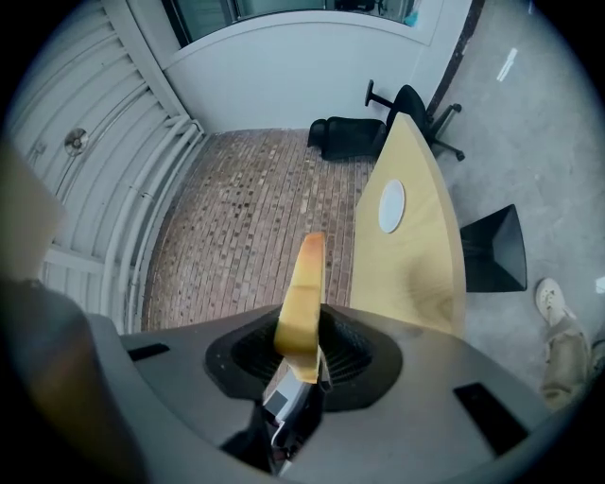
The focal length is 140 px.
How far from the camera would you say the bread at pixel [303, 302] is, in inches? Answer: 3.6 inches
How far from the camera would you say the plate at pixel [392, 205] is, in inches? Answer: 14.6 inches
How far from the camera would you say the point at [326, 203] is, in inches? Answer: 43.2 inches
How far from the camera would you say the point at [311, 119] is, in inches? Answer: 50.0 inches
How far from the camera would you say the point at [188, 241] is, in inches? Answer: 42.8 inches
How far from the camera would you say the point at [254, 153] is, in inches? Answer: 52.1 inches
